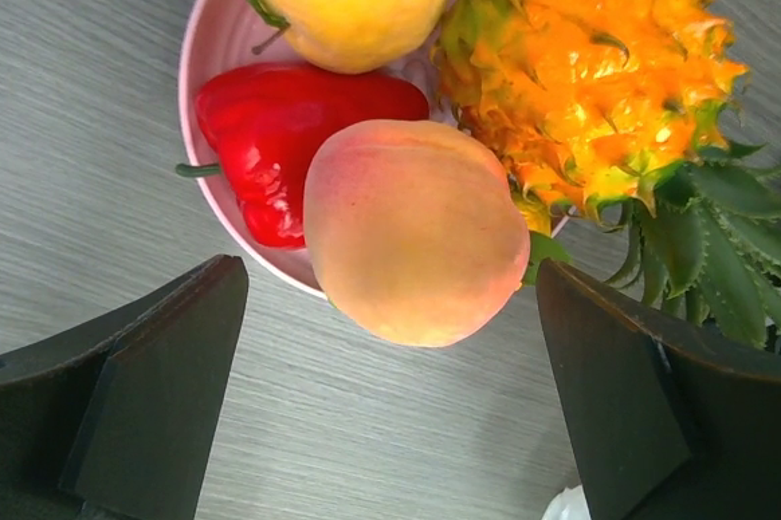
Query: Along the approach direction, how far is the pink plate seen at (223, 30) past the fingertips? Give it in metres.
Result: 0.114 metres
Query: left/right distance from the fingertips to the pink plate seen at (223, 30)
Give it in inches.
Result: 2.8 inches to the left
